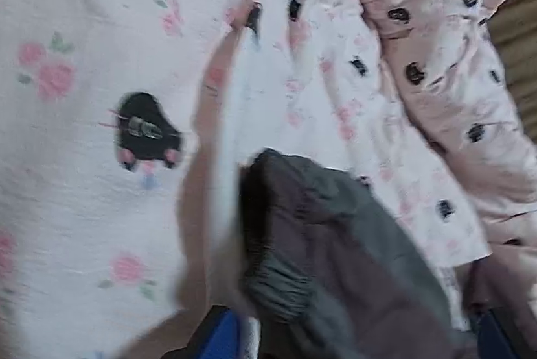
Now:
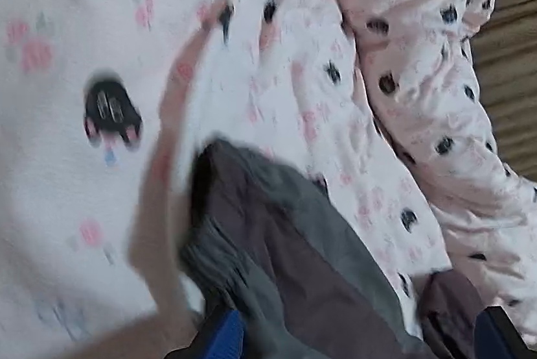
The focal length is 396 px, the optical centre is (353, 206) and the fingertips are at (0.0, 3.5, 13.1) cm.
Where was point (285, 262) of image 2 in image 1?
[347, 277]
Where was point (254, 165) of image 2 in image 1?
[309, 178]
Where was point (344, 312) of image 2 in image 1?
[405, 319]
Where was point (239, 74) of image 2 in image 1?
[276, 76]
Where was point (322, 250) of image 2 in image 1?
[379, 257]
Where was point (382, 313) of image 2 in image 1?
[432, 310]
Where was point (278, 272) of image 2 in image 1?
[343, 290]
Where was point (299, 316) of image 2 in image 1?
[361, 330]
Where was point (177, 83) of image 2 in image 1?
[210, 92]
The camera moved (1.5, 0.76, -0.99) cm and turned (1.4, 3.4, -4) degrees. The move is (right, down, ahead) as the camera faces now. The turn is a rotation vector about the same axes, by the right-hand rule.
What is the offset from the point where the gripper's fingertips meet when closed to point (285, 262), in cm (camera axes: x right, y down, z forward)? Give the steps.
Same point in image 1: (347, 277)
Lens distortion: small
Without the rotation = (347, 277) rotated by (-1.4, -3.4, 4) degrees = (318, 286)
Parallax in x = 318 - 285 = 33 px
Pixels from centre = 318 - 353 = -35 px
Depth = (focal length * move right - pixels from centre * move ahead) / parallax = (396 * 1.5 - (-35) * (-0.99)) / 33 = (594 - 34.65) / 33 = 559.35 / 33 = 16.9 cm
Right of the camera = (x - centre x) * depth / focal length = (285 - 353) * 16.9 / 396 = -2.9 cm
Down from the camera = (y - centre y) * depth / focal length = (262 - 206) * 16.9 / 396 = 2.4 cm
Offset = (right, down, depth) - fingertips = (-2.9, 2.4, 16.9) - (0.0, 3.5, 13.1) = (-2.9, -1.1, 3.8) cm
Would the fingertips close on that exact spot? no
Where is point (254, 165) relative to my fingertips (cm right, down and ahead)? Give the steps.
Same point in image 1: (309, 178)
Lens distortion: small
Without the rotation = (309, 178) rotated by (-1.4, -3.4, 4) degrees = (287, 184)
Parallax in x = 287 - 254 = 33 px
Pixels from centre = 287 - 353 = -66 px
Depth = (focal length * move right - pixels from centre * move ahead) / parallax = (396 * 1.5 - (-66) * (-0.99)) / 33 = (594 - 65.34) / 33 = 528.66 / 33 = 16.0 cm
Right of the camera = (x - centre x) * depth / focal length = (254 - 353) * 16.0 / 396 = -4.0 cm
Down from the camera = (y - centre y) * depth / focal length = (165 - 206) * 16.0 / 396 = -1.7 cm
Offset = (right, down, depth) - fingertips = (-4.0, -1.7, 16.0) - (0.0, 3.5, 13.1) = (-4.0, -5.2, 2.9) cm
Would the fingertips close on that exact spot? no
